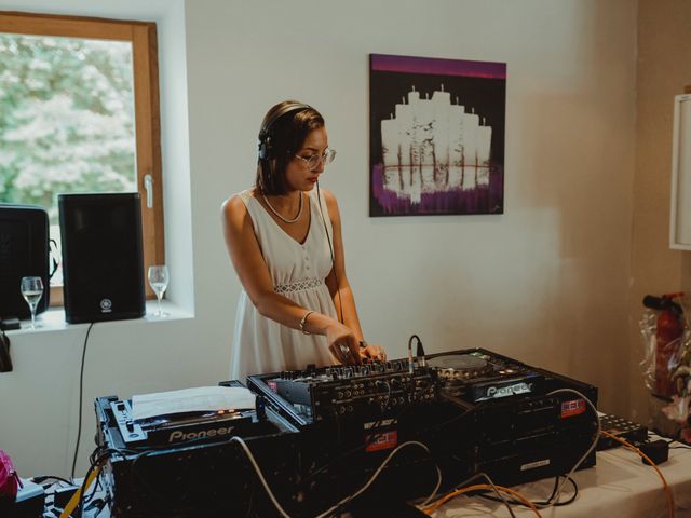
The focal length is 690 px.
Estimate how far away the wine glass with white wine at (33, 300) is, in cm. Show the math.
Edges: (32, 276), (32, 328)
Physical size ≈ 18.6 cm
Size in the image = 328 − 276 = 52 px
Distance from the camera = focal length × physical size / size in the image = 690 × 18.6 / 52 = 246.8 cm
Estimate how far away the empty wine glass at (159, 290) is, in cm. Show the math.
Edges: (159, 265), (159, 316)
Physical size ≈ 20.1 cm
Size in the image = 316 − 265 = 51 px
Distance from the camera = focal length × physical size / size in the image = 690 × 20.1 / 51 = 271.9 cm
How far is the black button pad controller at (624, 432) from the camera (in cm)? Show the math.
Edges: (600, 437), (648, 437)
Physical size ≈ 11.4 cm
Size in the image = 648 − 600 = 48 px
Distance from the camera = focal length × physical size / size in the image = 690 × 11.4 / 48 = 163.9 cm
